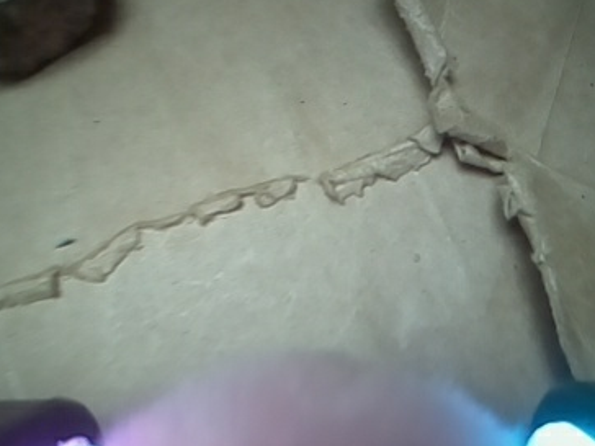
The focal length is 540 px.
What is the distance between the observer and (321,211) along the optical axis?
0.10 m

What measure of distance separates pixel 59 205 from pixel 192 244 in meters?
0.03

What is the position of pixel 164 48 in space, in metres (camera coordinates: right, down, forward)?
(-0.027, -0.035, 0.109)

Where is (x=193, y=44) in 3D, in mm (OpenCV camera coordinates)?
(-21, -36, 110)

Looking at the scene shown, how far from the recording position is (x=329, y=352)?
3.68 inches

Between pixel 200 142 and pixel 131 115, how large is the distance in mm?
15

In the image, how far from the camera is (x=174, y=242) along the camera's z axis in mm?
99

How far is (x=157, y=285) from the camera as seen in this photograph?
0.10 meters

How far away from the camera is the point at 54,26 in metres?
0.10

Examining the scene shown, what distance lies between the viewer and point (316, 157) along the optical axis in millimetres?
104

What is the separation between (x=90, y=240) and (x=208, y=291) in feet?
0.08

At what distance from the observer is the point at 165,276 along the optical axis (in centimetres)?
9.7

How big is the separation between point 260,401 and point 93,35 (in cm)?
8.0

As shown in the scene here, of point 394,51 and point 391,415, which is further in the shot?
point 394,51

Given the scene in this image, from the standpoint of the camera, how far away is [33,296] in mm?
96

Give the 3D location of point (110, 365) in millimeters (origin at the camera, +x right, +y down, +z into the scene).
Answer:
(-33, 25, 93)

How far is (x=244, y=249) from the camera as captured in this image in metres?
0.10

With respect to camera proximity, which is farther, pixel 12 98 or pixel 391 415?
pixel 12 98

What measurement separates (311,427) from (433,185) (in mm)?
50

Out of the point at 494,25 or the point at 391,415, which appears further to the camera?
the point at 494,25

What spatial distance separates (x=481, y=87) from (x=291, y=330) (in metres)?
0.06
